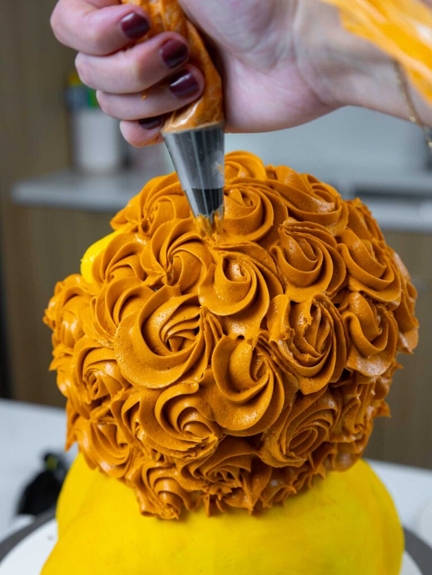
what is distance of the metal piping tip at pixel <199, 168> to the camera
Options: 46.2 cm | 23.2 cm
46.2 cm
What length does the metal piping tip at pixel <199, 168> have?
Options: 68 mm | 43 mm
43 mm
